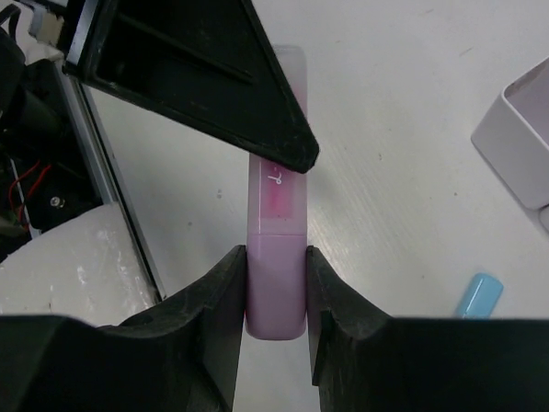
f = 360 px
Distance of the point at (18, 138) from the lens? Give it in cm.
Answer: 34.5
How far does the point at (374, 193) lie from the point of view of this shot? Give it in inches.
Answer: 13.2
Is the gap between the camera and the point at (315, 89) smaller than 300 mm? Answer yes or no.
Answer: No.
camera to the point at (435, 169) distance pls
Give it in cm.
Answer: 33.4
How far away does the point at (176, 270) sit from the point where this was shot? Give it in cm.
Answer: 33.7
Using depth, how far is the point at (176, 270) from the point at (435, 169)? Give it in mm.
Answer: 261
